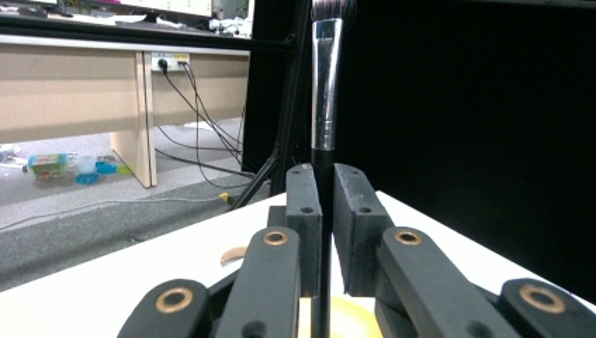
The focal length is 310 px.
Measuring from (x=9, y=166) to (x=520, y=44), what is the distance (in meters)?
2.270

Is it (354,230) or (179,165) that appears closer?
(354,230)

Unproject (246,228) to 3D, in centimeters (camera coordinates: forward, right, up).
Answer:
(39.3, -6.6, -7.6)

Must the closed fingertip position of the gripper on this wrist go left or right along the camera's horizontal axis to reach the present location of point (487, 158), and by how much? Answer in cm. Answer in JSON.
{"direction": "right", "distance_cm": 47.0}

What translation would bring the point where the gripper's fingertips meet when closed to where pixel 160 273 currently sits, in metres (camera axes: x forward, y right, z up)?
(0.194, -0.149, -0.098)

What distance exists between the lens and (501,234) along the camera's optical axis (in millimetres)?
775

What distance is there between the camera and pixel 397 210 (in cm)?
44.4

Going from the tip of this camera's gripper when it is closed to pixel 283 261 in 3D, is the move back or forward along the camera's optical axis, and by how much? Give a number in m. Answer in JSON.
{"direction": "back", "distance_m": 0.051}

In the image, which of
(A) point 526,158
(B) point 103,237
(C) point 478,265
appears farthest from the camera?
(B) point 103,237

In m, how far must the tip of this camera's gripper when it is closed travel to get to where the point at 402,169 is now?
0.877

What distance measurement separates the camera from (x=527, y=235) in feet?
2.418

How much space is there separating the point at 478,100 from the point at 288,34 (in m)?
0.779

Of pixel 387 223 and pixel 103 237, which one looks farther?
pixel 103 237

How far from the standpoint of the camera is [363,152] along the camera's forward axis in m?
1.024

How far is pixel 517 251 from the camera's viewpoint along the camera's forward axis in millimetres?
758

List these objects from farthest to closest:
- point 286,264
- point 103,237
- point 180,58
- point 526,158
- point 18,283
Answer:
point 180,58, point 103,237, point 18,283, point 526,158, point 286,264

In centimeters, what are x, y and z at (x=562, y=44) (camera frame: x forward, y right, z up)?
(65.5, 57.2, 27.0)

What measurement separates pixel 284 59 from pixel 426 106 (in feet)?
2.220

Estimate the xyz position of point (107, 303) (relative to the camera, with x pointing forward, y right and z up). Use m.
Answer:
(0.271, -0.170, -0.120)

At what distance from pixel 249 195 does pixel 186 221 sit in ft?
1.074

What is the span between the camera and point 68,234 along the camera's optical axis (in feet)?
4.171

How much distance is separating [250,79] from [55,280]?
3.915 ft

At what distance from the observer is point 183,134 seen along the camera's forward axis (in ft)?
7.703

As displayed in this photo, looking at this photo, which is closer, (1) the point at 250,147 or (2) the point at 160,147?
(1) the point at 250,147

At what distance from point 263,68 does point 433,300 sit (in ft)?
4.496

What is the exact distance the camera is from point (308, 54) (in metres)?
1.150

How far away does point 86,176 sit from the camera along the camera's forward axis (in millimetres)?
1632
